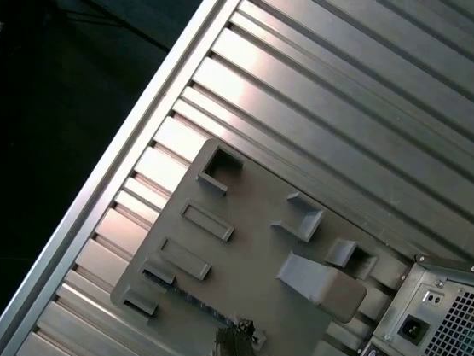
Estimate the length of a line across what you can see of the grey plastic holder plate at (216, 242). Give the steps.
Actual size ≈ 21.6 cm
Edges: (158, 218), (326, 326)
Size in pixels = sqrt((326 - 158)^2 + (326 - 218)^2) = 200 px
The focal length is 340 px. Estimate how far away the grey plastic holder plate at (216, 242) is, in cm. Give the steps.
Depth = focal length * actual size / size in pixels = 340 * 21.6 / 200 = 36.7 cm
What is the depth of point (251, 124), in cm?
37.7
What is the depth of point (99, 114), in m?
1.203
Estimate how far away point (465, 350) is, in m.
0.267
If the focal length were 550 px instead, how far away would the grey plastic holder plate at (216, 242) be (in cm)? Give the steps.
Depth = focal length * actual size / size in pixels = 550 * 21.6 / 200 = 59.4 cm
